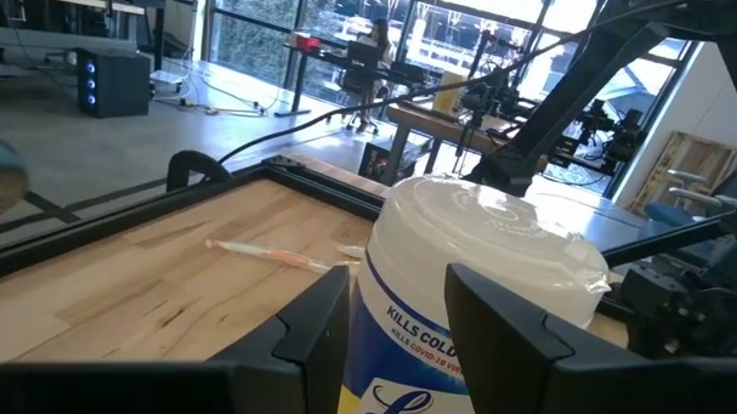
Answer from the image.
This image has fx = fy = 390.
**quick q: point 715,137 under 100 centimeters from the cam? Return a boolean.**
False

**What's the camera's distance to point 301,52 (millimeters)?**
4101 millimeters

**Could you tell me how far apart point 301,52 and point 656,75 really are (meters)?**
3.425 meters

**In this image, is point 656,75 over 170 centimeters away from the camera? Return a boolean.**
True

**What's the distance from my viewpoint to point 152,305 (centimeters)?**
36.5 centimeters

